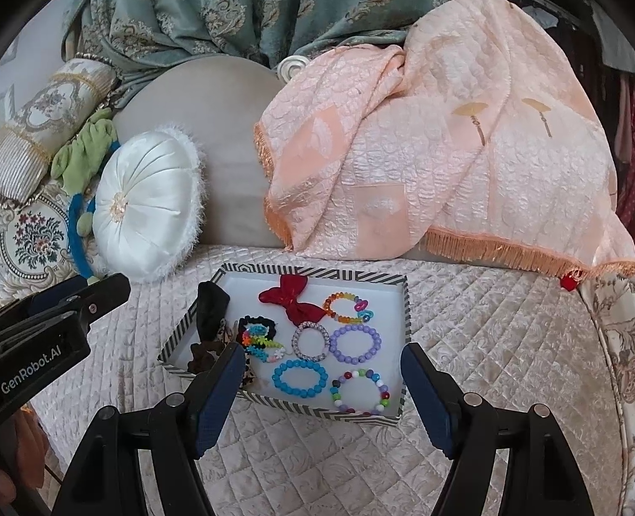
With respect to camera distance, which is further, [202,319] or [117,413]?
[202,319]

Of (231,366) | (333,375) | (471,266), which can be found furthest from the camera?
(471,266)

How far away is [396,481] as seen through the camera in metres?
0.181

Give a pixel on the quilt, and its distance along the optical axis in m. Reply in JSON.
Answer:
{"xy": [484, 339], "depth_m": 0.309}

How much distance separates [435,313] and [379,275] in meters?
0.107

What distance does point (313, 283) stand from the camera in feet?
1.442

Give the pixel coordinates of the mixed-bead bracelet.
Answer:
(361, 392)

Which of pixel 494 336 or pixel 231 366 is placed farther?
pixel 494 336

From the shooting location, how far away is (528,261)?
0.394 metres

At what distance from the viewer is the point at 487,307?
0.356m

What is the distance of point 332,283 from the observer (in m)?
0.430

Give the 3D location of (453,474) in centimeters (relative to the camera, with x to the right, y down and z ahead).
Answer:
(3.5, 5.3, 4.1)

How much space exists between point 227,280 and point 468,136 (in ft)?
1.654

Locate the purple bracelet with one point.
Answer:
(354, 342)

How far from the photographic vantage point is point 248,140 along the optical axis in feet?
1.660

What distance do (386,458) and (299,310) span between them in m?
0.240

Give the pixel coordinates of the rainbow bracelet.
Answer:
(346, 307)

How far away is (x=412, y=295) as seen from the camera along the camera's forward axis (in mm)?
404

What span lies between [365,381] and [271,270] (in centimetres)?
25.0

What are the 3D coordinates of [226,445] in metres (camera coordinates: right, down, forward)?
(-0.107, 0.214, 0.229)

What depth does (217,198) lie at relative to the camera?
57.1cm

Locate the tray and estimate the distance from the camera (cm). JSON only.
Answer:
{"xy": [317, 272], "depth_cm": 42.8}

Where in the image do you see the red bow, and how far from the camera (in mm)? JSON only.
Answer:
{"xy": [292, 299], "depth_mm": 396}
